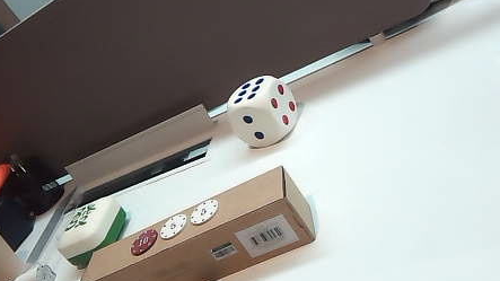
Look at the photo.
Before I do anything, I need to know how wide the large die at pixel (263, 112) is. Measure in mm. 106
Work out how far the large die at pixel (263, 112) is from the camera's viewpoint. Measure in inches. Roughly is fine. 29
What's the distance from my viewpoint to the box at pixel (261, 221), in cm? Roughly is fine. 56
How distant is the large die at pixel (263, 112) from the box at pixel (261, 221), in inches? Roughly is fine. 9
